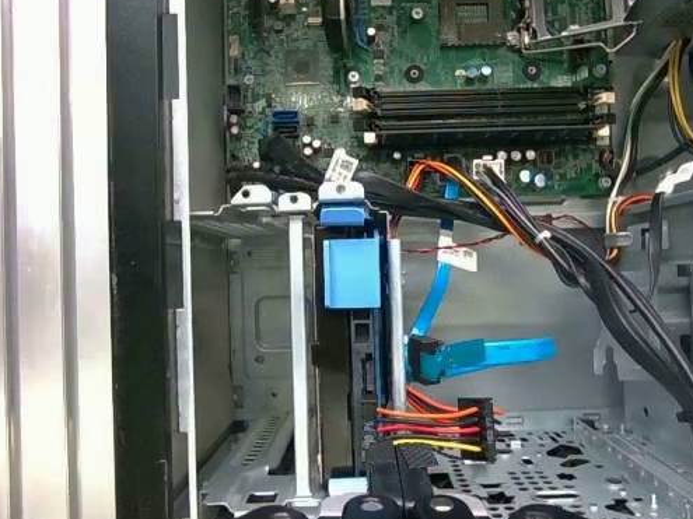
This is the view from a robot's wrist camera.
What's the camera's distance to pixel 555,329?
a. 28 inches b. 4 inches c. 14 inches d. 7 inches
c
What's the camera's distance to the disk @ 361,361?
a. 17 inches b. 8 inches
b
How much farther off is pixel 468,32 than pixel 242,500?
a. 3 inches b. 5 inches
b
Which is more close to camera, pixel 205,218 or pixel 9,234?
a. pixel 205,218 b. pixel 9,234
a
